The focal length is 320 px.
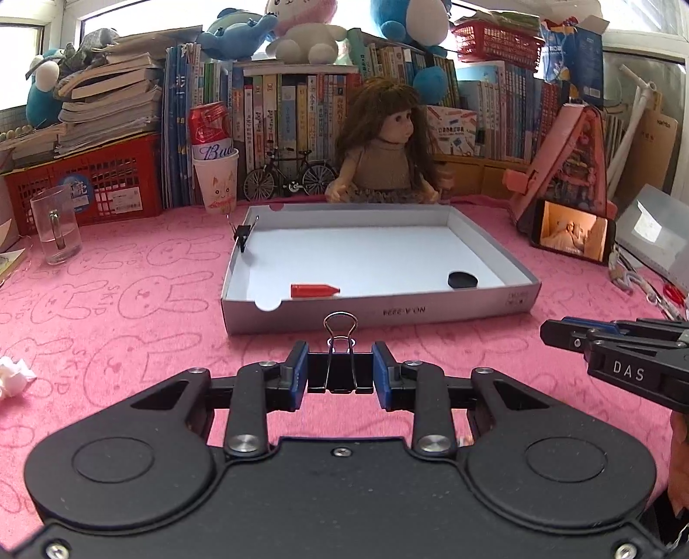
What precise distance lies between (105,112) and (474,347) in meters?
0.626

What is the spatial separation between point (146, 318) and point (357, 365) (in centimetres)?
22.7

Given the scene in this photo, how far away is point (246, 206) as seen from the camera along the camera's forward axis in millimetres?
533

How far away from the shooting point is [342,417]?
0.647 ft

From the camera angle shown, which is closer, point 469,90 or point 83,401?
point 83,401

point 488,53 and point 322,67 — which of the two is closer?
point 322,67

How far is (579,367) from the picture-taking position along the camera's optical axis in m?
0.230

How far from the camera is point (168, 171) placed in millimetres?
494

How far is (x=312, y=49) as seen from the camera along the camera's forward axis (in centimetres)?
47.9

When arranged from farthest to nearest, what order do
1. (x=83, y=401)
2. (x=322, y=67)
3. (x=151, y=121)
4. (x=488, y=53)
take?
(x=488, y=53) > (x=322, y=67) > (x=151, y=121) > (x=83, y=401)

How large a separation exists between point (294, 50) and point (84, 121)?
40.6 cm

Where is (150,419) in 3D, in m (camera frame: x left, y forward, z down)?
(0.046, 0.061, 0.033)

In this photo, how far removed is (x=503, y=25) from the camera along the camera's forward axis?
46.5cm

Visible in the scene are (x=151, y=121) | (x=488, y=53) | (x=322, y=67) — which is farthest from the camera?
(x=488, y=53)

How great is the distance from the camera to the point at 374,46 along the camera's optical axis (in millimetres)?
511

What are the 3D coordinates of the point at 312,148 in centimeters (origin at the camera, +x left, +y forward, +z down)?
(6.0, 56.7, -24.5)

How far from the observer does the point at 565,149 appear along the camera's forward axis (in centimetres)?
39.2

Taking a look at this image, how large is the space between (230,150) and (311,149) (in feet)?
0.542

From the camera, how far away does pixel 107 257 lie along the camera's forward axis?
0.359 metres

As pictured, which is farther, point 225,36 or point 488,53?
point 488,53

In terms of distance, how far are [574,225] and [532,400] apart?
0.489m

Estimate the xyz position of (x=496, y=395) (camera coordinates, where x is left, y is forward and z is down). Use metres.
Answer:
(-0.042, 0.079, 0.033)

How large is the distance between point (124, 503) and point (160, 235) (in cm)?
46.6
